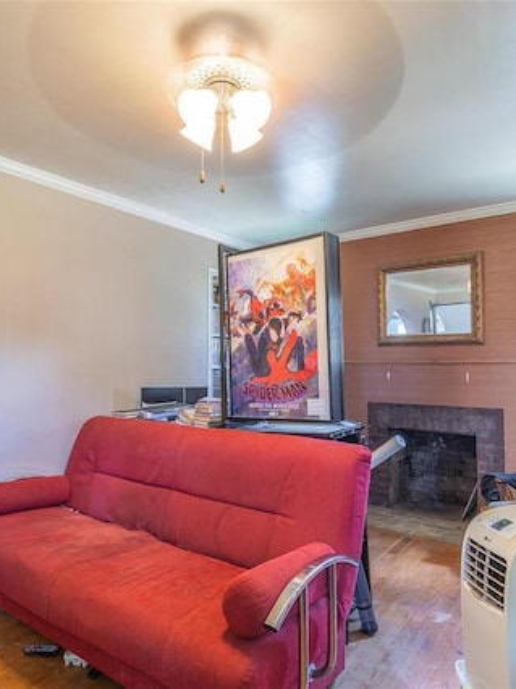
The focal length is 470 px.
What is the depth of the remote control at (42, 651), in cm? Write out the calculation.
Edge pixels: (22, 650), (61, 650)
True size across the view ≈ 17.6 cm
Apparent size = 61 - 22 = 39 px
Depth = focal length * true size / apparent size = 470 * 17.6 / 39 = 212.1 cm
